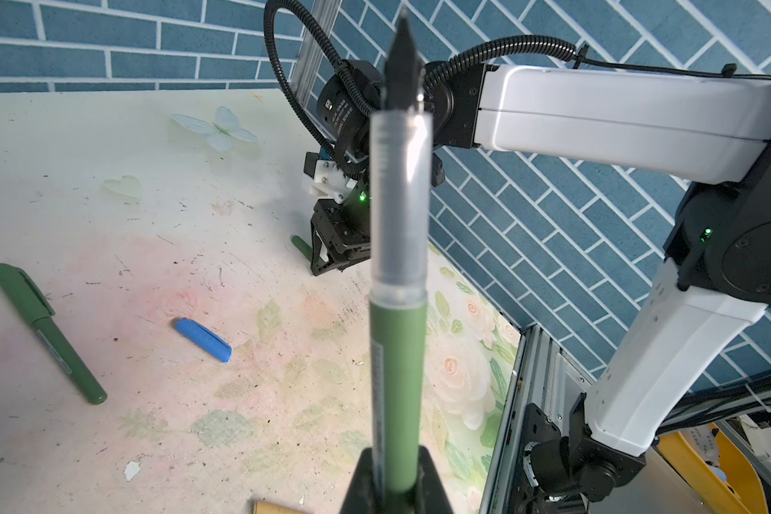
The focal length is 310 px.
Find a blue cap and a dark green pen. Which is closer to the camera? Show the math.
Blue cap: pixel (188, 328), depth: about 30.5 cm
Dark green pen: pixel (35, 320), depth: about 25.0 cm
Comparison: 25.0 < 30.5
Closer to the camera: dark green pen
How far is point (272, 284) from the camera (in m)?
0.393
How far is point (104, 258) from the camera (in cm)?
30.9
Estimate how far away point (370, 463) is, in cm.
8.4
